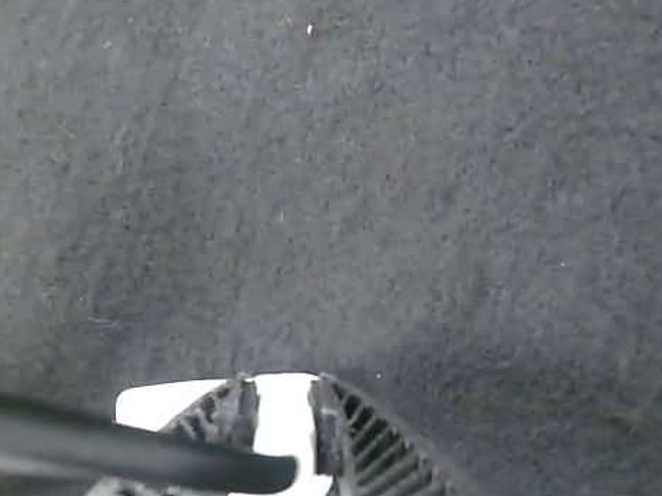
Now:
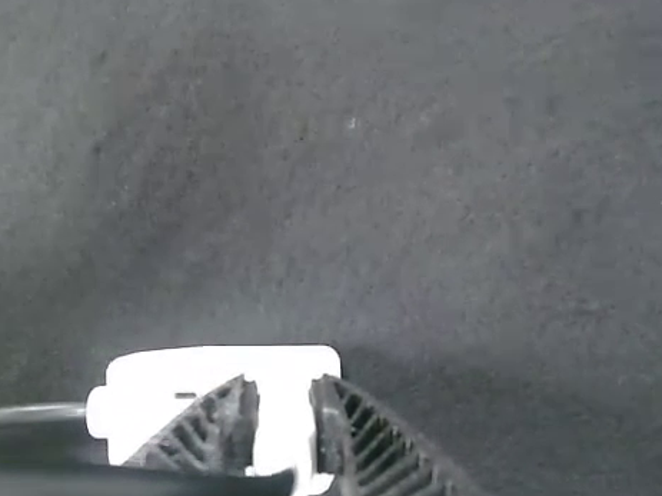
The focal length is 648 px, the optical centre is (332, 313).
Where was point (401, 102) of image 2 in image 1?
[328, 190]
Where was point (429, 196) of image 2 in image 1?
[360, 273]
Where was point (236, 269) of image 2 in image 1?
[192, 351]
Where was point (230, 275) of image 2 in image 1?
[188, 356]
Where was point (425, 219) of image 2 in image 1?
[358, 293]
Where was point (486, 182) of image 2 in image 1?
[409, 256]
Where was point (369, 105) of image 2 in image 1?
[301, 195]
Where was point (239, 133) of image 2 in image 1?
[188, 228]
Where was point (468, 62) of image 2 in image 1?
[384, 151]
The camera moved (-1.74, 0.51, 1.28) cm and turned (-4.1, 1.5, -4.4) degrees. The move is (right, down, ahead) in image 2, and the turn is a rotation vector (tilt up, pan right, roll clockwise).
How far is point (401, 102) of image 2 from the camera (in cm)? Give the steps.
In image 1: (328, 190)
Lens distortion: small
Corrected for the turn = (328, 190) rotated by (4.1, -1.5, 4.4) degrees = (322, 141)
Disparity in x = 322 - 401 = -79 px
Pixels from centre = 322 - 332 = -10 px
Depth = (focal length · move right - pixels from centre · move ahead) / disparity = (648 · (-1.74) - (-10) · 1.28) / (-79) = (-1127.52 - (-12.8)) / (-79) = -1114.72 / (-79) = 14.1 cm
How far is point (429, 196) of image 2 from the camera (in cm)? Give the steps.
In image 1: (360, 273)
Lens distortion: small
Corrected for the turn = (360, 273) rotated by (4.1, -1.5, 4.4) degrees = (348, 228)
Disparity in x = 348 - 429 = -81 px
Pixels from centre = 348 - 332 = 16 px
Depth = (focal length · move right - pixels from centre · move ahead) / disparity = (648 · (-1.74) - 16 · 1.28) / (-81) = (-1127.52 - 20.48) / (-81) = -1148 / (-81) = 14.2 cm
